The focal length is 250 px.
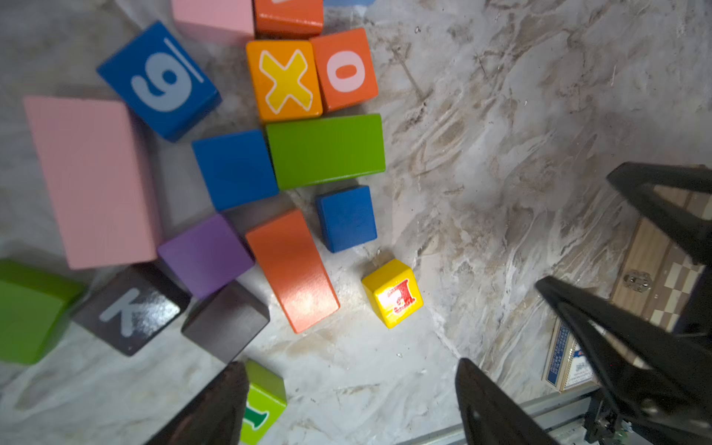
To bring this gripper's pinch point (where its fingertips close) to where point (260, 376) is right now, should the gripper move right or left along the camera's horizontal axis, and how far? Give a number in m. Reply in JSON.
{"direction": "left", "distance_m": 0.052}

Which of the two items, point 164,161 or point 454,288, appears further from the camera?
point 454,288

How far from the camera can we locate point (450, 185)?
0.176 metres

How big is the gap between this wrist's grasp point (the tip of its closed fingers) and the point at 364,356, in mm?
89

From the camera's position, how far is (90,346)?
0.385 feet

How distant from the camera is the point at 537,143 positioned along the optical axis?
0.200 m

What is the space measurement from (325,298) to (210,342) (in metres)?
0.059

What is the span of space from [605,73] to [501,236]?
16.0 cm

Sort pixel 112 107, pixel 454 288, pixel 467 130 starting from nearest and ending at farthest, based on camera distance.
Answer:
1. pixel 112 107
2. pixel 467 130
3. pixel 454 288

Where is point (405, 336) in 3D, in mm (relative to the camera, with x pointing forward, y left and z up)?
(188, -40, -74)

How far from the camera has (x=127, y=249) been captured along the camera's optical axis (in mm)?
103

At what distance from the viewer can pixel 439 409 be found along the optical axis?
8.63 inches

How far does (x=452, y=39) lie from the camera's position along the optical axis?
6.12 inches

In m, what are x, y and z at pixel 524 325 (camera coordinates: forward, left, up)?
(0.241, -0.166, -0.084)

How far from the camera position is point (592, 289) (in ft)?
0.900

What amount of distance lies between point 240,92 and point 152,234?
73 millimetres

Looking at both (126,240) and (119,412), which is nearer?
(126,240)

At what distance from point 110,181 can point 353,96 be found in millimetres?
109

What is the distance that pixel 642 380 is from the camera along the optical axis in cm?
12.2

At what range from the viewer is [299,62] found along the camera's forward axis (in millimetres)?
110

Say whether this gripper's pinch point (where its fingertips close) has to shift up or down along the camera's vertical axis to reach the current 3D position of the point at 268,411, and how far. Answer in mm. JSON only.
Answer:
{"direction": "down", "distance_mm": 41}

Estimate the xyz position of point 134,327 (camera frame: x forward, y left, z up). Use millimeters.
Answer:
(109, 95, -39)

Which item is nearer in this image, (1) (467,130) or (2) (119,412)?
(2) (119,412)

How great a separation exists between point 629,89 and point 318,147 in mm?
303

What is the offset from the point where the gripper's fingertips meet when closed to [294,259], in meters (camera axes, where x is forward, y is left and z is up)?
(0.035, 0.030, 0.037)

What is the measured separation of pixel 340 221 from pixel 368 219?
1.7 cm

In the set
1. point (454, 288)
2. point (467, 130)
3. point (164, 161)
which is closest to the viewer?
point (164, 161)
